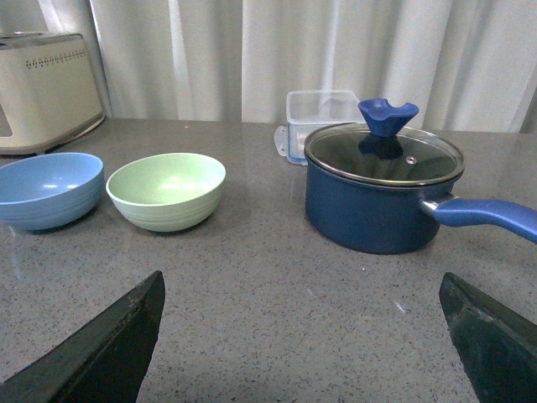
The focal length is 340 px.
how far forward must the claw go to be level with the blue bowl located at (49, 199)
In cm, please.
23 cm

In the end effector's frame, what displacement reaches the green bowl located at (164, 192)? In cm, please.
15 cm to the left, 14 cm down and 31 cm forward

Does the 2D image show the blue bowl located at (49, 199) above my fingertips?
yes

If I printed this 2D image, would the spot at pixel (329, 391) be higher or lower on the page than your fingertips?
lower

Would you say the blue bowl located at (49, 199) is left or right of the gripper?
left

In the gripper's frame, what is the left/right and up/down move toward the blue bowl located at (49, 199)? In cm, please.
24 cm to the left and 10 cm down

